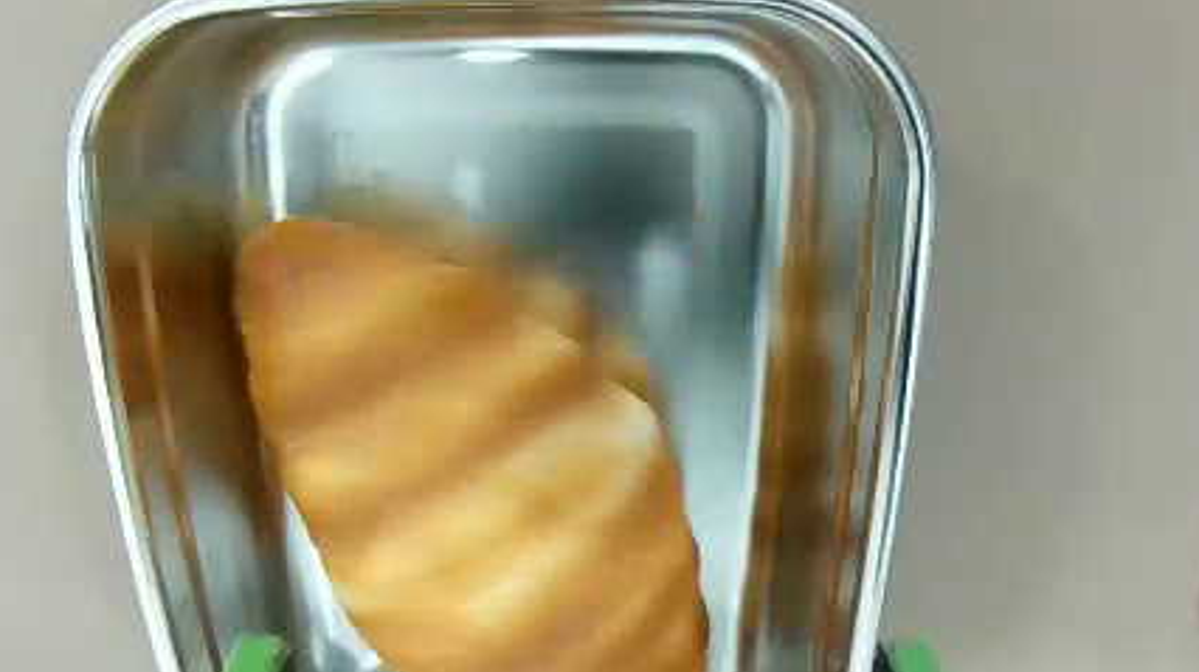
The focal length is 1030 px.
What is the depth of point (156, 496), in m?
0.167
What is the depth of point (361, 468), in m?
0.177
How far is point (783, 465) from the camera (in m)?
0.207
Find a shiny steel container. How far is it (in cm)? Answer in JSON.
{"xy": [871, 344], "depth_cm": 15.6}
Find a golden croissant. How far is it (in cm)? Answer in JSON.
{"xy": [477, 496], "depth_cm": 17.6}
